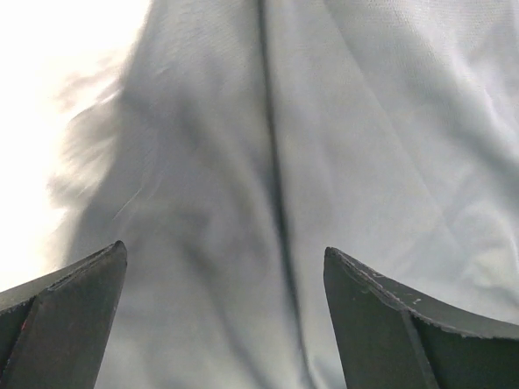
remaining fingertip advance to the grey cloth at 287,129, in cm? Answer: Around 6.5 cm to go.
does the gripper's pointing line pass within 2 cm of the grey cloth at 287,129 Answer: nope
